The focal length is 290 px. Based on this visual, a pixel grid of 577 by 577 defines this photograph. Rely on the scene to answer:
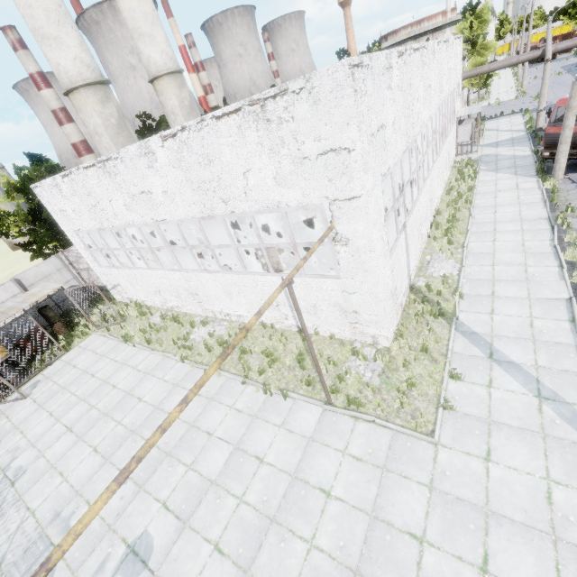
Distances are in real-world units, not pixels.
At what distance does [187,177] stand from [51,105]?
91210mm

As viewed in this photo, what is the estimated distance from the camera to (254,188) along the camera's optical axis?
8531 mm

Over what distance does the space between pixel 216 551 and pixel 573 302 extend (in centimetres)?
1201

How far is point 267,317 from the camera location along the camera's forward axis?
482 inches

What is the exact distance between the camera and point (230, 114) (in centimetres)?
748

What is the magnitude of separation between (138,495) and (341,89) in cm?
1140

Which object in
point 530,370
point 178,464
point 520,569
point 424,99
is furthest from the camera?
point 424,99

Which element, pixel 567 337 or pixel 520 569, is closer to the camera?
pixel 520 569

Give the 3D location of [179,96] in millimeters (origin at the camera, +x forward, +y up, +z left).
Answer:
(23609, 15678, 8890)

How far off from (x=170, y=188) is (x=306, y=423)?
9.06 metres

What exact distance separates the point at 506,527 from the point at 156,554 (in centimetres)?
751

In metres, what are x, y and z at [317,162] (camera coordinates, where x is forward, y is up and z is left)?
(7.12, 3.11, -0.72)

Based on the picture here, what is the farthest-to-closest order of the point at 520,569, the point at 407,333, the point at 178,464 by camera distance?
the point at 407,333 > the point at 178,464 > the point at 520,569

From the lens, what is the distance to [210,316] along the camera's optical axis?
48.0 ft

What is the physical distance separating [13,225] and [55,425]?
17.1 meters

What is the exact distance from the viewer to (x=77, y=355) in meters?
15.3

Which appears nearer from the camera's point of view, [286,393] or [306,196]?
[306,196]

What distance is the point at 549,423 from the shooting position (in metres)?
6.62

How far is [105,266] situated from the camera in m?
17.4

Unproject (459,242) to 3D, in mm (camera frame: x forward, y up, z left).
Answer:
(13422, 2118, -7948)

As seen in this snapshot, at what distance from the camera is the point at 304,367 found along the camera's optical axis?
9.94 meters

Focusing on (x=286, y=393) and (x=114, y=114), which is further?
(x=114, y=114)

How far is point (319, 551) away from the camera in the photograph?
19.5 ft
